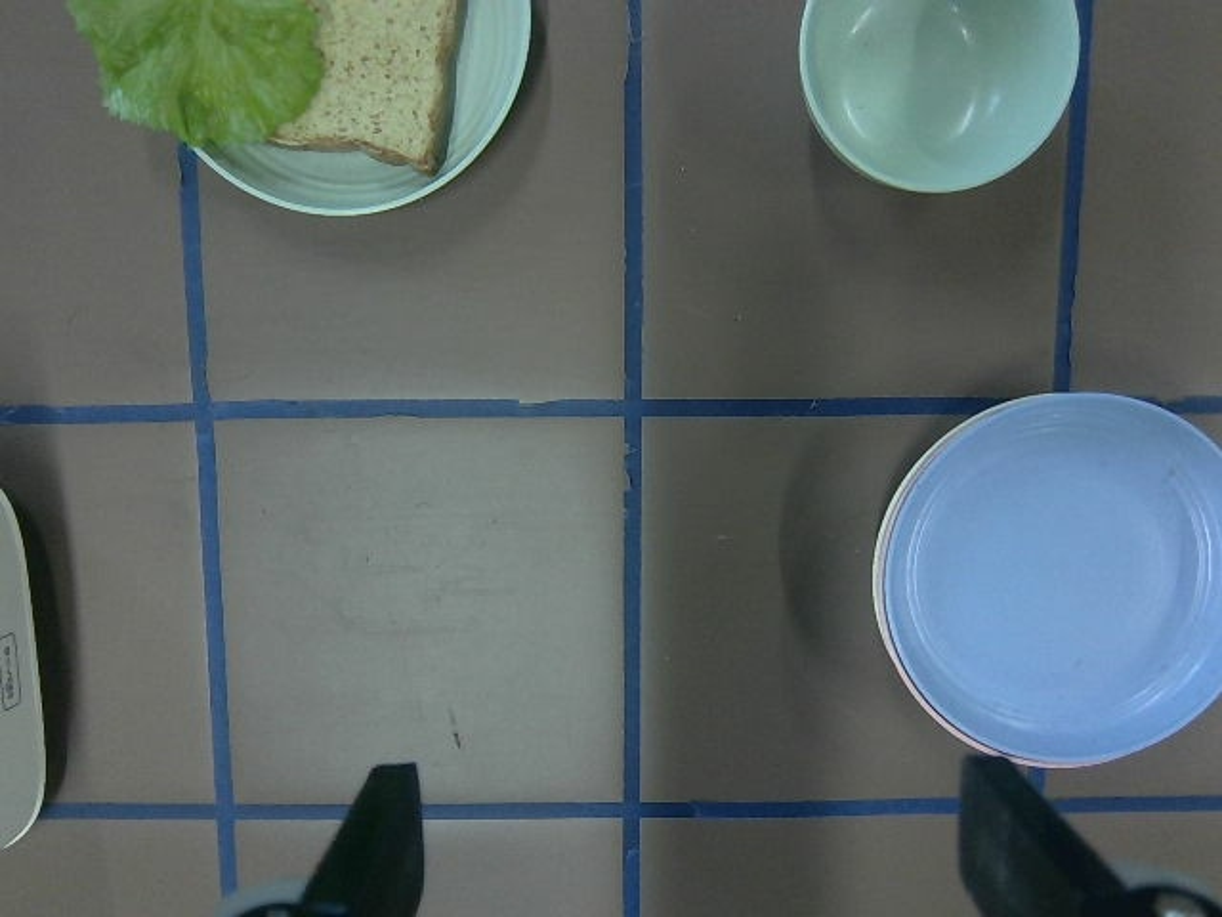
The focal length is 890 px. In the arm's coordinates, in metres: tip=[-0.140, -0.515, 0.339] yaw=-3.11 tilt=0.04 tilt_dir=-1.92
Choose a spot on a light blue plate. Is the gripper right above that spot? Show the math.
Light blue plate: pixel (1051, 554)
Where the gripper would land: (633, 517)
Gap right in the image ≈ 0.236 m
Gap up in the image ≈ -0.024 m
Image right, in the arm's axes = (cos(yaw), sin(yaw)) = (cos(-3.11), sin(-3.11)) = (-1.000, -0.032)
Image up, in the arm's axes = (-sin(yaw), cos(yaw)) = (0.032, -1.000)
Move = gap right * image right + gap up * image up = 0.236 * (-1.000, -0.032) + (-0.024) * (0.032, -1.000) = (-0.237, 0.016) m
New position = tip + move = (-0.140, -0.515) + (-0.237, 0.016) = (-0.377, -0.499) m
Length of the move = sqrt((-0.237)^2 + 0.016^2) = 0.238 m
Lined up (within 0.02 m)? 0.238 >= 0.02, so no
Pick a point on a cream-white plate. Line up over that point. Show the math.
Cream-white plate: pixel (298, 180)
Where the gripper would land: (633, 517)
Gap right in the image ≈ -0.175 m
Gap up in the image ≈ 0.188 m
Image right, in the arm's axes = (cos(yaw), sin(yaw)) = (cos(-3.11), sin(-3.11)) = (-1.000, -0.032)
Image up, in the arm's axes = (-sin(yaw), cos(yaw)) = (0.032, -1.000)
Move = gap right * image right + gap up * image up = -0.175 * (-1.000, -0.032) + 0.188 * (0.032, -1.000) = (0.181, -0.182) m
New position = tip + move = (-0.140, -0.515) + (0.181, -0.182) = (0.041, -0.697) m
Length of the move = sqrt(0.181^2 + (-0.182)^2) = 0.257 m
Lined up already (within 0.02 m)? 0.257 >= 0.02, so no
